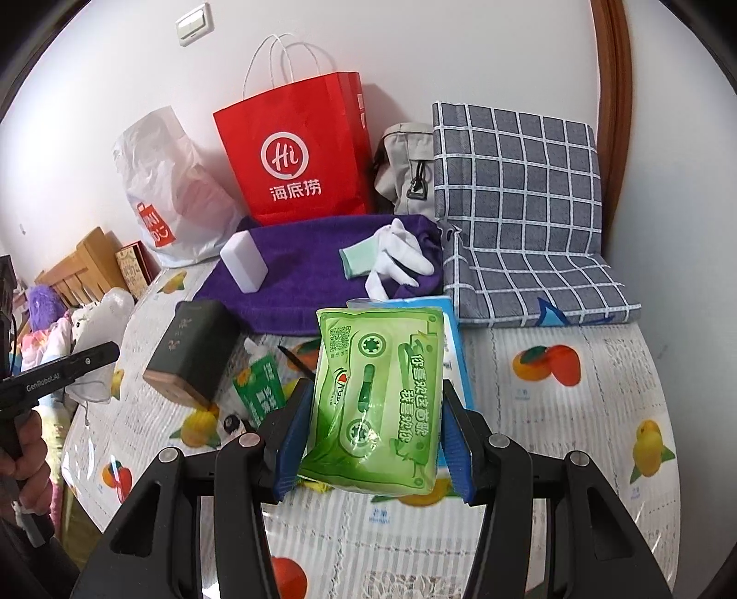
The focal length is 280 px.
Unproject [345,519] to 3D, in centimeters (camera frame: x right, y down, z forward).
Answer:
(-2.4, 16.8, 18.8)

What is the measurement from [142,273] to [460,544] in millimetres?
1047

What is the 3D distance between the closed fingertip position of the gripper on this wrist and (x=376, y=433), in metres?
0.036

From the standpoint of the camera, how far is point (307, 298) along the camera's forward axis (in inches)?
14.39

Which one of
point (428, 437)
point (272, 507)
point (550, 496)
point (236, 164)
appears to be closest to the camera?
point (550, 496)

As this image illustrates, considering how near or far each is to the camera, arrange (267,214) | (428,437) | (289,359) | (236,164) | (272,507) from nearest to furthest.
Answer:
(428,437) → (272,507) → (289,359) → (236,164) → (267,214)

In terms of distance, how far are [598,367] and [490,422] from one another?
5.91 inches

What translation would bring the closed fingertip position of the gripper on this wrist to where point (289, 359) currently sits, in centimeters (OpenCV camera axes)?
(-9.7, 1.5, 18.0)

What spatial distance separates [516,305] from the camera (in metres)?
0.283

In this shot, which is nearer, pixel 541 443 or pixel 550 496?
pixel 550 496

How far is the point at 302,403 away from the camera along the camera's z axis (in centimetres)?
9.6

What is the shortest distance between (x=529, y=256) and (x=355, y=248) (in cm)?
25.0

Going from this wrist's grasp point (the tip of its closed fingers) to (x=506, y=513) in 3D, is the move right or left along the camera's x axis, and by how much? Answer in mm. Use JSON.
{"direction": "right", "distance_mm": 29}

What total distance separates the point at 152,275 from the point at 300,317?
827 mm

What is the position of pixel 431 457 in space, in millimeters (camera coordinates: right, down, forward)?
(20, 51, 91)

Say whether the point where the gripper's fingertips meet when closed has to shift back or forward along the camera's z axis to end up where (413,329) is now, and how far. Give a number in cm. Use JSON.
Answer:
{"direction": "back", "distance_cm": 1.9}

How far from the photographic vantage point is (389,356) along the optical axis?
106 mm

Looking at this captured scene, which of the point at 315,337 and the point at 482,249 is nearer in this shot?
the point at 315,337

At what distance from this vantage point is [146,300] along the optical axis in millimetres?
453

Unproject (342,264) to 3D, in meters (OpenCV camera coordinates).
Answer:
(-0.047, -0.072, 0.407)

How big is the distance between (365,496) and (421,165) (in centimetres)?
42.6

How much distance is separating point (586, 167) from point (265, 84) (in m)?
0.573

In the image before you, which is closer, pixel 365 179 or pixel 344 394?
pixel 344 394

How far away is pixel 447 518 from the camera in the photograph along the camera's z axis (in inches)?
7.02

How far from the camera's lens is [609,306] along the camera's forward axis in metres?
0.256

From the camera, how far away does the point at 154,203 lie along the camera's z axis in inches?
14.12

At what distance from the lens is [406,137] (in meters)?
0.368
